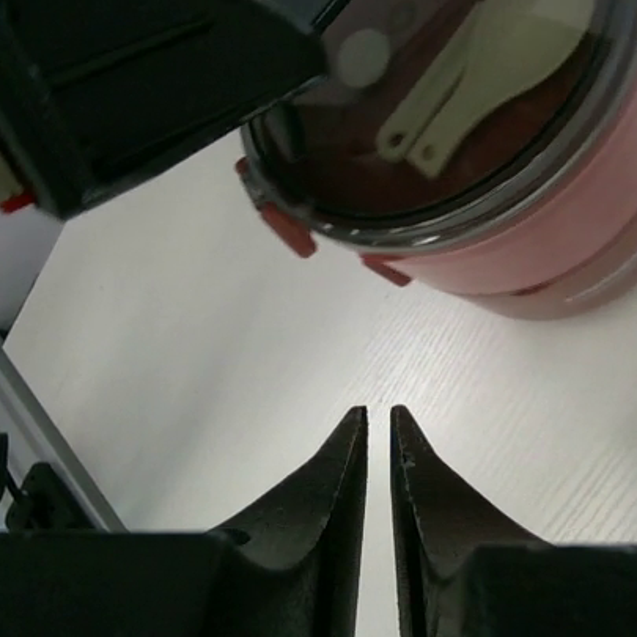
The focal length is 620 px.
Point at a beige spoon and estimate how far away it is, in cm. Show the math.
Position in the image: (401, 129)
Opposite edges: (382, 156), (470, 39)
Size in pixels = sqrt((470 - 382)^2 + (156 - 39)^2) = 146 px
True size ≈ 4.4 cm
Depth = focal length * true size / size in pixels = 620 * 4.4 / 146 = 18.7 cm
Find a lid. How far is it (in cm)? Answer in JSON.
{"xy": [482, 63], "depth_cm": 18.8}
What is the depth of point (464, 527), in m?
0.080
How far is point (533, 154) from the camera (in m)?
0.178
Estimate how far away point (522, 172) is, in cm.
17.9
